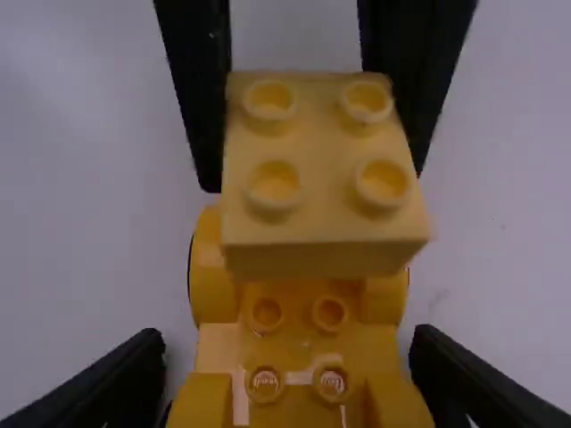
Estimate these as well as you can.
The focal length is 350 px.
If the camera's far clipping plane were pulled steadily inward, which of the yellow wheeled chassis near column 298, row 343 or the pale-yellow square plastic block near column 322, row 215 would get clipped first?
The yellow wheeled chassis.

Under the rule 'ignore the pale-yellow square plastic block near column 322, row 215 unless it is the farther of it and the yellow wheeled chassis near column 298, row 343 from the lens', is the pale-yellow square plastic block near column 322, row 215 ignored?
Yes.

